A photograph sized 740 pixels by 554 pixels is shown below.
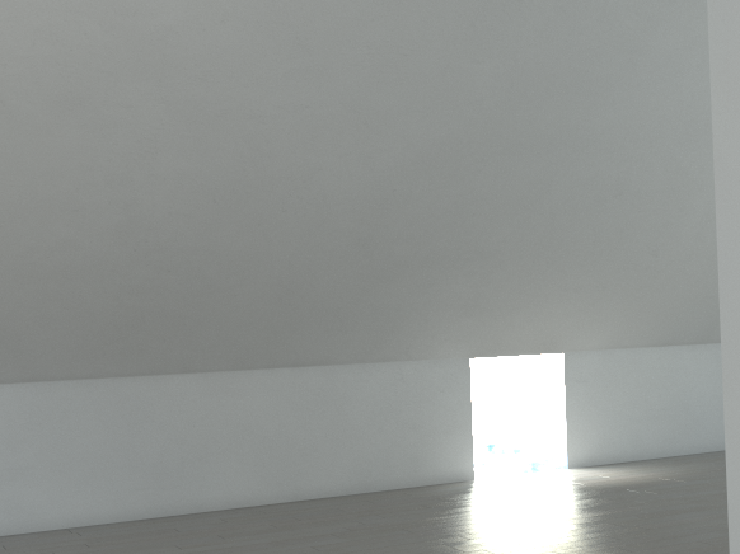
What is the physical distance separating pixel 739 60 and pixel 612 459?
18.8ft

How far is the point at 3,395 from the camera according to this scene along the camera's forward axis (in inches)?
271

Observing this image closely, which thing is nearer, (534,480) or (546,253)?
(546,253)

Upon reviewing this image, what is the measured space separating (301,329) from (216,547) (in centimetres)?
168

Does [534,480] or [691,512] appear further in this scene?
[534,480]

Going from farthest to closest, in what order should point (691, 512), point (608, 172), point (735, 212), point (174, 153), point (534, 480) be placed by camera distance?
1. point (534, 480)
2. point (608, 172)
3. point (691, 512)
4. point (174, 153)
5. point (735, 212)

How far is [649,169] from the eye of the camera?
7074 millimetres

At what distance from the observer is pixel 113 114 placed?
5.46 metres

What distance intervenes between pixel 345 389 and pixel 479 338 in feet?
3.49

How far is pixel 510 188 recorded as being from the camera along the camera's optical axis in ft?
22.4

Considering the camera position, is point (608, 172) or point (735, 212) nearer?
point (735, 212)

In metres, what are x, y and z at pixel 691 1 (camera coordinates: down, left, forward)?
(-1.47, -1.72, 5.96)

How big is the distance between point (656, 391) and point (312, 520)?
349 cm

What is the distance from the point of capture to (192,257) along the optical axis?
6.46 metres

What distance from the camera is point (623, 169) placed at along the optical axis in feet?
23.0

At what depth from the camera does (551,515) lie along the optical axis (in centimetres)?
668

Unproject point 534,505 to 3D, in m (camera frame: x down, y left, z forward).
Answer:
(1.45, -1.04, 7.07)

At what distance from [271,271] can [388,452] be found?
74.7 inches

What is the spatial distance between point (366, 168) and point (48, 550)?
2751 mm

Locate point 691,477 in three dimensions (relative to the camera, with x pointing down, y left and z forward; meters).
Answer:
(1.44, -2.30, 7.94)

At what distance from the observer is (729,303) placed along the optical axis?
361 cm

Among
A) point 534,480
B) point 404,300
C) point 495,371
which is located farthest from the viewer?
point 495,371

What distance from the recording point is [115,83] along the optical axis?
5.31 metres
